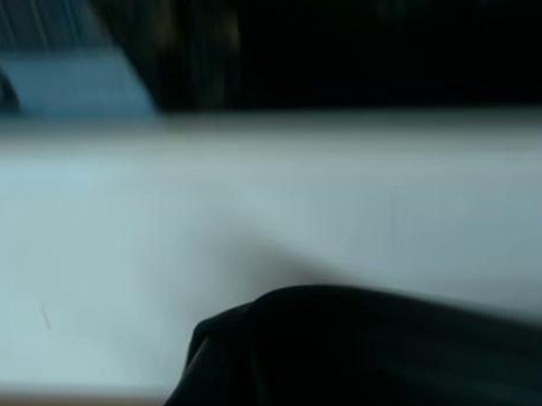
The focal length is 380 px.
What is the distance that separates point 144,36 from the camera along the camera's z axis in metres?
0.287

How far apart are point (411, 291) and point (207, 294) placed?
20.5 cm

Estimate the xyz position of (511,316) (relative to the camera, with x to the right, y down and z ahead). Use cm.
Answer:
(23.9, 11.4, 39.6)

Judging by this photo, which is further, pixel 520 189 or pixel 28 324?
pixel 28 324

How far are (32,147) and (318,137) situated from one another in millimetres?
244

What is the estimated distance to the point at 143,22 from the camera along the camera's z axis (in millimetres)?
282

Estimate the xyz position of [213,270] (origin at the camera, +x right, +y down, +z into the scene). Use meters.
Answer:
(-0.057, 0.066, 0.370)

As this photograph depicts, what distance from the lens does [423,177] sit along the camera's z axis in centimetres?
31.4

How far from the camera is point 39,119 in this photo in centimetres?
31.7

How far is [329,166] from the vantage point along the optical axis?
31.6 cm

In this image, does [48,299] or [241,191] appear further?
[48,299]

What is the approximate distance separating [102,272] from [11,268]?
9.8 centimetres

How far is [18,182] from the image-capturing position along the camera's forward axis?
12.44 inches

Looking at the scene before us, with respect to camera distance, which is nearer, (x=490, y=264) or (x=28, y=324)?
(x=490, y=264)

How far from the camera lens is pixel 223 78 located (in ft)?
1.001

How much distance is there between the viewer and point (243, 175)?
12.29 inches

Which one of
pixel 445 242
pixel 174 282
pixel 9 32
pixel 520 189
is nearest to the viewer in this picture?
pixel 9 32

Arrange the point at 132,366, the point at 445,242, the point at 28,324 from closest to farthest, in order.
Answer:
the point at 445,242, the point at 28,324, the point at 132,366

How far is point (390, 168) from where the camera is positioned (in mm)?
316

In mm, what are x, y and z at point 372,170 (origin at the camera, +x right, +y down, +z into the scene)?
(81, -26, 315)

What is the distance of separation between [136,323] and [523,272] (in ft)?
1.310

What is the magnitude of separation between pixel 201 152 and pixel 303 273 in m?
0.153

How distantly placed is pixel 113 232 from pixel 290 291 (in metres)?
0.179
